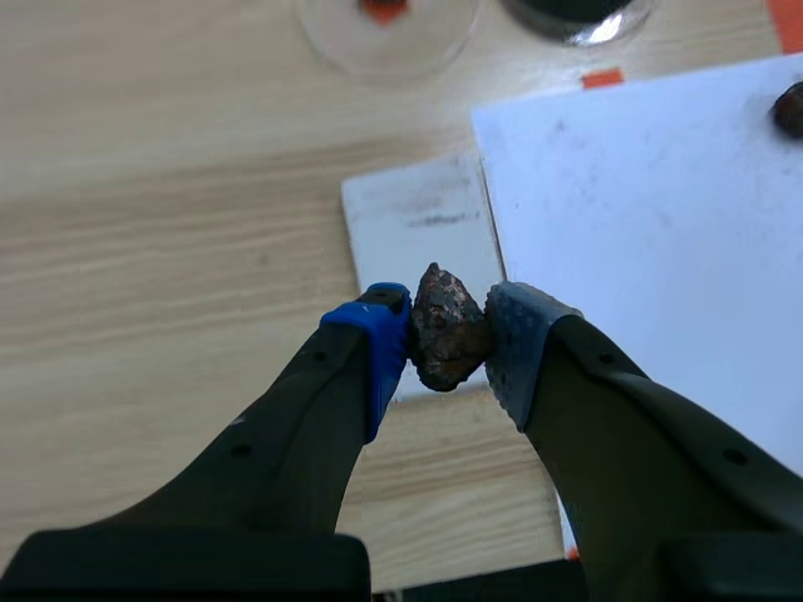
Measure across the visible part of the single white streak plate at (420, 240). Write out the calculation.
True size ≈ 6.1 cm
Edge pixels: (352, 254), (491, 226)
Size in the image = √((491 - 352)² + (254 - 226)²) = 142 px
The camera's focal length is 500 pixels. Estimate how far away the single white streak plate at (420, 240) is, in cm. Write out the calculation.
Distance = focal length × true size / size in the image = 500 × 6.1 / 142 = 21.5 cm
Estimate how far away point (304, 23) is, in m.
0.244
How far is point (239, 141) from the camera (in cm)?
23.4
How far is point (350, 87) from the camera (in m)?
0.238
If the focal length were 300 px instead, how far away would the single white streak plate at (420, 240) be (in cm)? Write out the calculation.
Distance = focal length × true size / size in the image = 300 × 6.1 / 142 = 12.9 cm
